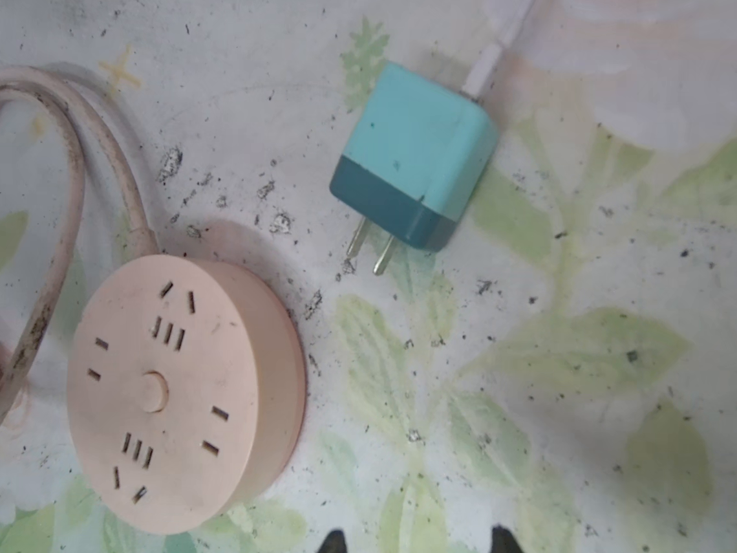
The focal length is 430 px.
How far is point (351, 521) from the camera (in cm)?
17.0
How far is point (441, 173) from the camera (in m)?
0.133
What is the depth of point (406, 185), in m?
0.137
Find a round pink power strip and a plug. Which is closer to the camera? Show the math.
Round pink power strip: pixel (186, 365), depth ≈ 16.2 cm
Plug: pixel (423, 141), depth ≈ 13.5 cm
Compare the depths: 13.5 < 16.2
Answer: plug
